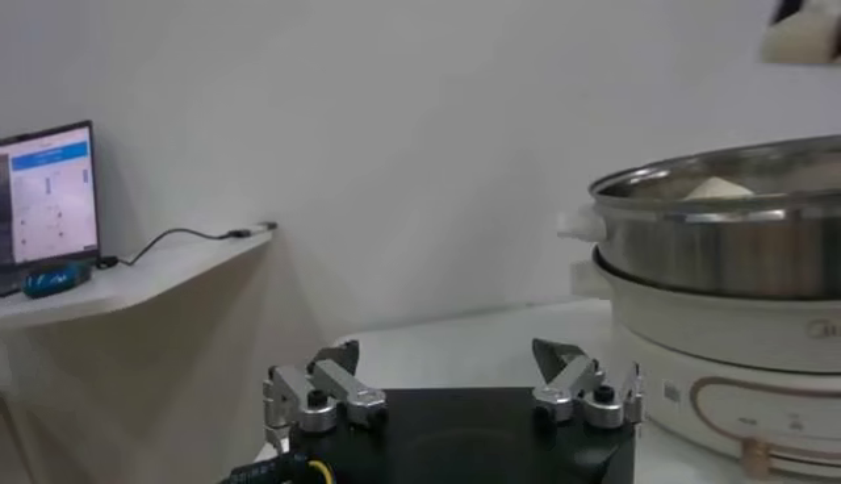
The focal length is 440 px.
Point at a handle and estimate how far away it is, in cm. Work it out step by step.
Location: (582, 225)
Edges: (557, 224), (605, 224)
Size in pixels = 605 − 557 = 48 px
Physical size ≈ 4.5 cm
Depth = focal length × physical size / size in pixels = 440 × 4.5 / 48 = 41.2 cm
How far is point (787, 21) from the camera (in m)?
0.417
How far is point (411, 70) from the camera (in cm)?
68.3
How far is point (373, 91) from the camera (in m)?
0.699
